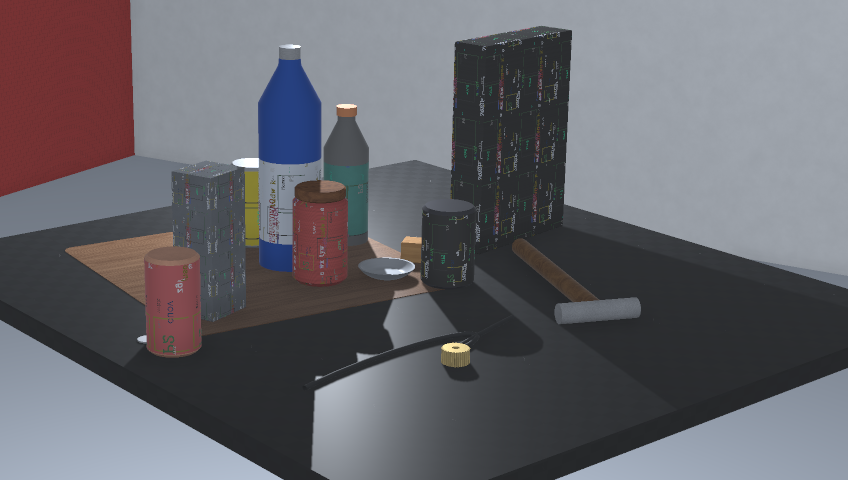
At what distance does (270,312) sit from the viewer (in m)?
2.113

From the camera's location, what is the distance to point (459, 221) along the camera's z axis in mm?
2191

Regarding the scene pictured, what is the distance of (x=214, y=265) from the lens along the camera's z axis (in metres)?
2.054

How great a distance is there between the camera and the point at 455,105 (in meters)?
2.352

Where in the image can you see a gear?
(455, 355)

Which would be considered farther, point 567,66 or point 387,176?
point 387,176

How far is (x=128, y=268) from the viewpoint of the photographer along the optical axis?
89.67 inches

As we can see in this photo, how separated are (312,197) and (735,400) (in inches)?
24.99

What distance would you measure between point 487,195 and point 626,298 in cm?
33.2

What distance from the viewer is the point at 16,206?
5952mm

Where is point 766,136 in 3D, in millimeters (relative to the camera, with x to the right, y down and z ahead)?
(1137, -344, 5392)

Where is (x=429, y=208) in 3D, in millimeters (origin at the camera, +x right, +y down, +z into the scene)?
(7, -43, 2203)

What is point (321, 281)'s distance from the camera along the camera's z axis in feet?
7.252

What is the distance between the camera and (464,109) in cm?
234.2

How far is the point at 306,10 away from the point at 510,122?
388.6 centimetres

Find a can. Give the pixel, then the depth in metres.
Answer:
[172,301], 1.928 metres

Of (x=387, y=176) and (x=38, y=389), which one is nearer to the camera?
(x=387, y=176)

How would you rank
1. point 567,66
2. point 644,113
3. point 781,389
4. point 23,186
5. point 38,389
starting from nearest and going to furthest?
point 781,389, point 567,66, point 38,389, point 644,113, point 23,186

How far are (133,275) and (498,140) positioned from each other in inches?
21.94
